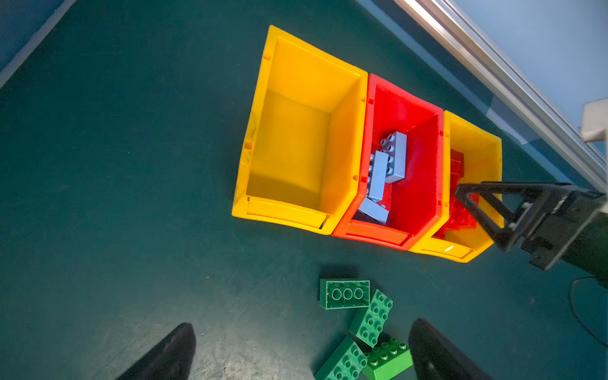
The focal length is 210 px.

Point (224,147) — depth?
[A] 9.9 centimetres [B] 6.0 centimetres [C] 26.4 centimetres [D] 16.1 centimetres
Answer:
[C]
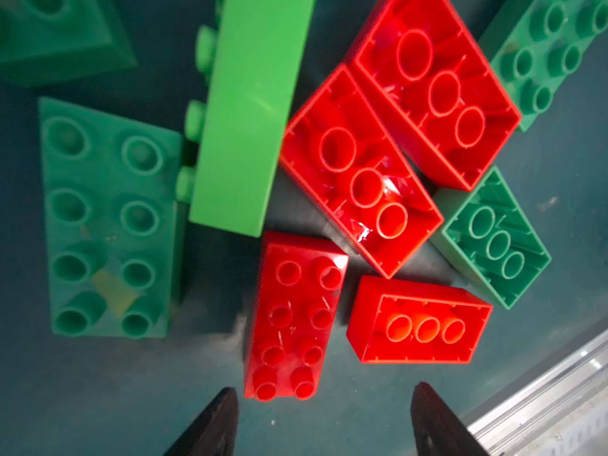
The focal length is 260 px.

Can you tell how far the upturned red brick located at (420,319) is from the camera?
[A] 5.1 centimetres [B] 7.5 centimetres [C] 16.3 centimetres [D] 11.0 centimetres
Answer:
[D]
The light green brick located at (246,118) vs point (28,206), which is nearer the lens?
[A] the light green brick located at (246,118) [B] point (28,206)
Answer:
[A]
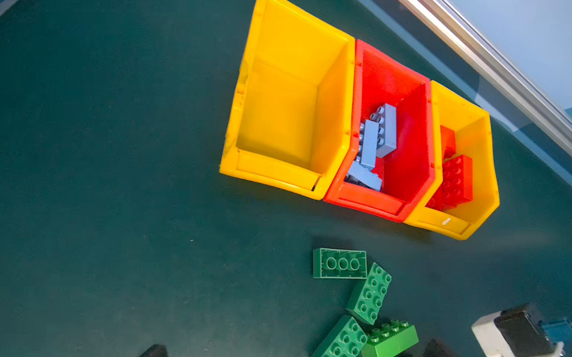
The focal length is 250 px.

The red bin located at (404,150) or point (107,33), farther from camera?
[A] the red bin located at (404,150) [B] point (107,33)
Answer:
[A]
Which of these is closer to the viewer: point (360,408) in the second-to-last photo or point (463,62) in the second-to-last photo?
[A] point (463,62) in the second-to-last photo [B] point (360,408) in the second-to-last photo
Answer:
[A]
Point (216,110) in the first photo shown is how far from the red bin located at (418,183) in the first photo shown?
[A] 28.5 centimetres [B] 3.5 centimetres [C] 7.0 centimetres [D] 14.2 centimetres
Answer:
[A]
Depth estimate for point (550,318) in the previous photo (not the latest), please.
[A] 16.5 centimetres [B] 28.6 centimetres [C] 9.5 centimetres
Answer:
[A]
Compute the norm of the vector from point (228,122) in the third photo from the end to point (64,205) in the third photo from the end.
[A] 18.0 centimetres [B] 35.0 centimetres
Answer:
[A]
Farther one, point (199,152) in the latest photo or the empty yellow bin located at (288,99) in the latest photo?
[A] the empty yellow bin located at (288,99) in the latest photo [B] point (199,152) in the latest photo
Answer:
[A]
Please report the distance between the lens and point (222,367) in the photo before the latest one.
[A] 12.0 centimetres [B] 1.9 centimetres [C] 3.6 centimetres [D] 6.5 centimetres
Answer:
[A]
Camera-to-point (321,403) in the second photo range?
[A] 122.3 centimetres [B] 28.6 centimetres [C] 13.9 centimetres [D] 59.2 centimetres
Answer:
[C]
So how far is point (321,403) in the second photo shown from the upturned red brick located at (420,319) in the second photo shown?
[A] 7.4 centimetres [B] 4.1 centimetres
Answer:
[A]
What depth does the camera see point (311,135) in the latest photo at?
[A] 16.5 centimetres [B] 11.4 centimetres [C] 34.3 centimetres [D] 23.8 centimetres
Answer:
[C]
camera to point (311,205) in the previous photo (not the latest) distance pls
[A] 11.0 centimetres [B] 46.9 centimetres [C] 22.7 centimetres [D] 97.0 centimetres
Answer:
[A]
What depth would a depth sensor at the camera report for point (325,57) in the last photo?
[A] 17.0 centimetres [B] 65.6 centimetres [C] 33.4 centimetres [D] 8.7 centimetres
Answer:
[C]
